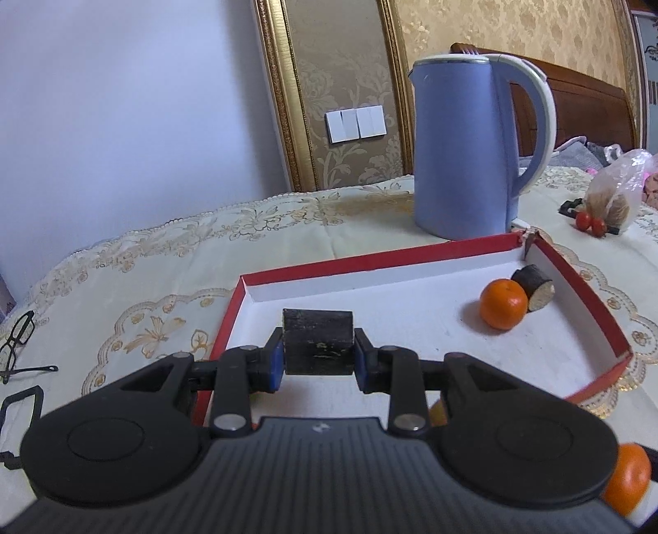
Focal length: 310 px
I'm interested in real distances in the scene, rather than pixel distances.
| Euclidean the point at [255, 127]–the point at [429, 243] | 66.7 cm |
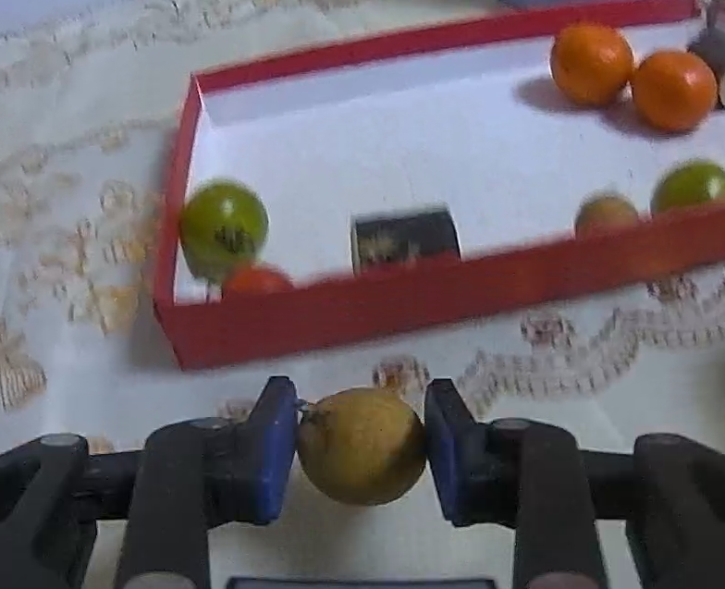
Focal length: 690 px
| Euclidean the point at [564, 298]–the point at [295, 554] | 12.4 cm |
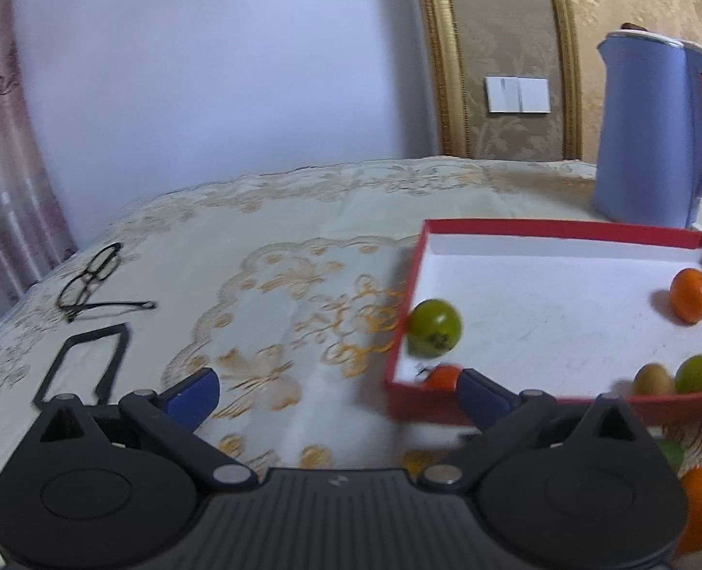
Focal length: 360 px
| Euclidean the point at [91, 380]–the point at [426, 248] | 31.1 cm |
